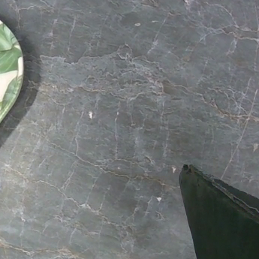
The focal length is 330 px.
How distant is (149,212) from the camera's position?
9.44 inches

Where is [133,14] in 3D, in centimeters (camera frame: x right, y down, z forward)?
(0.3, -8.5, 24.3)

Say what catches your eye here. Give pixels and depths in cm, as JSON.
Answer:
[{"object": "counter", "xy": [195, 66], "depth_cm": 24.0}]

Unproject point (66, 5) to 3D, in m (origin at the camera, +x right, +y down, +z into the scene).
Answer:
(-0.049, -0.095, 0.246)

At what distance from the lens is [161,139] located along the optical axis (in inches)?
9.45

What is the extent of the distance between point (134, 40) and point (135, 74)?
0.025 meters

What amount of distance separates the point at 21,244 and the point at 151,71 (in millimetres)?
165

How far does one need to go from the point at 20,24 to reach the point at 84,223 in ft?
0.532

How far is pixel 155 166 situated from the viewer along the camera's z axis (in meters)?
0.240

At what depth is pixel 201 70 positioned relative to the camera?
0.240 meters

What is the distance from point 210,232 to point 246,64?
15.6 cm

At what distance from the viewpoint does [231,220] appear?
0.328 feet

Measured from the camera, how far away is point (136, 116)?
0.241m

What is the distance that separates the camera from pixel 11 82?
243 millimetres

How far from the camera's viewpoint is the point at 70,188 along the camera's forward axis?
243mm
